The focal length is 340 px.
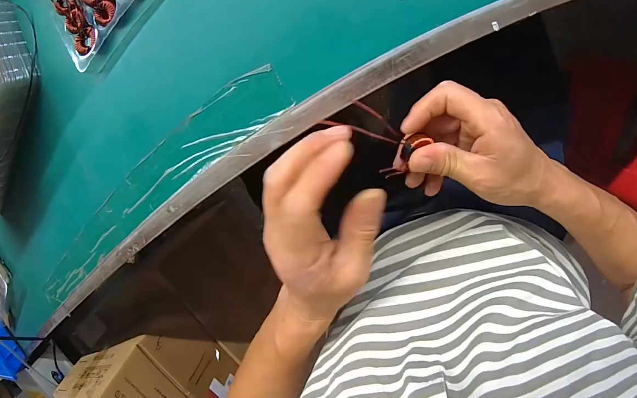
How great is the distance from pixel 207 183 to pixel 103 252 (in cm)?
17.9

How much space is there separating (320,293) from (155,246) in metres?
0.968

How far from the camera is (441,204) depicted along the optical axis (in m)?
0.361

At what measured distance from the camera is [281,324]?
28.3 cm

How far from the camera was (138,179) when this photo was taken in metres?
0.289

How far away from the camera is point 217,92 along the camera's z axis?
0.249 m

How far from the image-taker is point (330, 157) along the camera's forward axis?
0.182 metres

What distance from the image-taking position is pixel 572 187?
221mm

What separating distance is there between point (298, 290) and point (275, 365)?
0.117 metres

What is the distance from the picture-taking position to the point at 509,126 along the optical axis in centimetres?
19.9

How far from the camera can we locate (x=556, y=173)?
0.225 m

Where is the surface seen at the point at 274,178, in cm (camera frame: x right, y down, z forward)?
(-2.6, -1.2, 20.2)

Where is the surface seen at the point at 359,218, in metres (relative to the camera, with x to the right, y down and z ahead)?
(0.025, 0.012, 0.207)

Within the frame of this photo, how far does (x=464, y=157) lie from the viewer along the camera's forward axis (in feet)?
0.746

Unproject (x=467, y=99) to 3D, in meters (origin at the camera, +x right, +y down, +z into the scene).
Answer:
(0.099, -0.069, 0.207)
